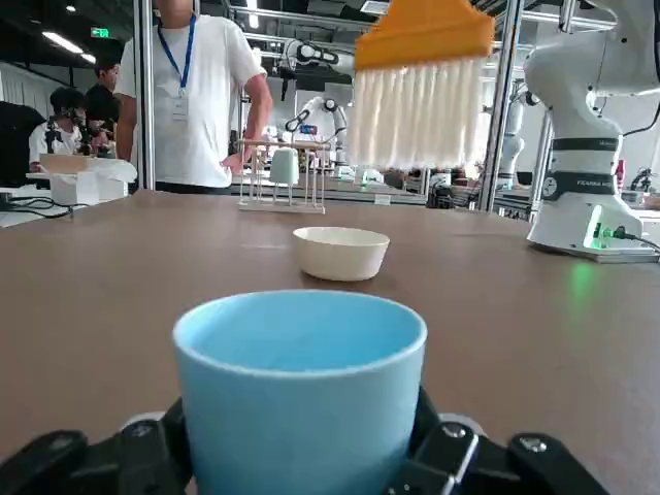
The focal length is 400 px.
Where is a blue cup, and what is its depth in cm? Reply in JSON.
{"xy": [299, 381], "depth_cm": 8.7}
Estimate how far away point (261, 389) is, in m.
0.09
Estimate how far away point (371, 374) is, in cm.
9.1
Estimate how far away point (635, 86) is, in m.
0.63
